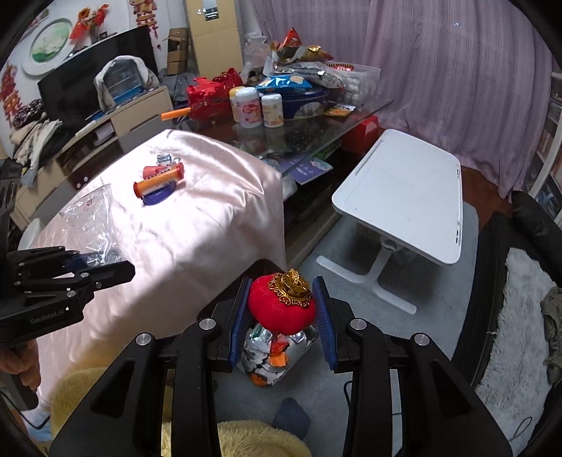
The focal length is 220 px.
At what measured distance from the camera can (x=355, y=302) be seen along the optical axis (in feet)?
1.93

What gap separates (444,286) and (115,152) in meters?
2.21

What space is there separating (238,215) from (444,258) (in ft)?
1.39

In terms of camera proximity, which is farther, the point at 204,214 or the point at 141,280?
the point at 204,214

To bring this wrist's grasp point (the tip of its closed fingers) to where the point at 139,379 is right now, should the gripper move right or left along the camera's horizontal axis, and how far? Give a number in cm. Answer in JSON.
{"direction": "left", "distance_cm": 4.6}

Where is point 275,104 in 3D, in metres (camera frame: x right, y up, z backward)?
(-0.012, 0.309, -0.460)

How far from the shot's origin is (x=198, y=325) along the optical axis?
7.7 centimetres

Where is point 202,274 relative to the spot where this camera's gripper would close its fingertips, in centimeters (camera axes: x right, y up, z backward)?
(-11.9, -2.8, -18.2)

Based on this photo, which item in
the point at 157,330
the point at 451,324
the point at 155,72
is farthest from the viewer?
the point at 155,72

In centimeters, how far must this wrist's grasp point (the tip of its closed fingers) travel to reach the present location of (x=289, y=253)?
53.0

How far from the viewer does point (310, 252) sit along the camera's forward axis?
0.71 m

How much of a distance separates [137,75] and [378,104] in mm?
1661

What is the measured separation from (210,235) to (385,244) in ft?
1.21

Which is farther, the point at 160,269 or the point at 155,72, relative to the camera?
the point at 155,72

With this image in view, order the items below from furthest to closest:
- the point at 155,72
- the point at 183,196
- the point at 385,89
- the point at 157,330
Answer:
the point at 155,72, the point at 385,89, the point at 183,196, the point at 157,330

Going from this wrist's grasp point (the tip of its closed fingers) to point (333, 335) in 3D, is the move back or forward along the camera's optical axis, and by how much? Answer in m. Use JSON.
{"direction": "back", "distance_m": 0.055}

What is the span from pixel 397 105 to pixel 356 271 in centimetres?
130.0

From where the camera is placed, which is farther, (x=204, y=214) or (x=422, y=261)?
(x=422, y=261)

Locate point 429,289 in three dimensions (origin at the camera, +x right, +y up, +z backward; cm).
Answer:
(49.1, -18.9, -57.1)

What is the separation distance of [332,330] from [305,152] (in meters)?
0.40

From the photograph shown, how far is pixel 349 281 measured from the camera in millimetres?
630

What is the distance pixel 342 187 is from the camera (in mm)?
518

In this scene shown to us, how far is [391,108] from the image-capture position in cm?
123.4

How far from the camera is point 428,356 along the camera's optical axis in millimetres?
55

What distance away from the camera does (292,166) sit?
38.7 cm

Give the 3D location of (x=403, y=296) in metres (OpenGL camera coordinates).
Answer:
(0.383, -0.200, -0.572)

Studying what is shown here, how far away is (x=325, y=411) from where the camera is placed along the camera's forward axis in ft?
1.31
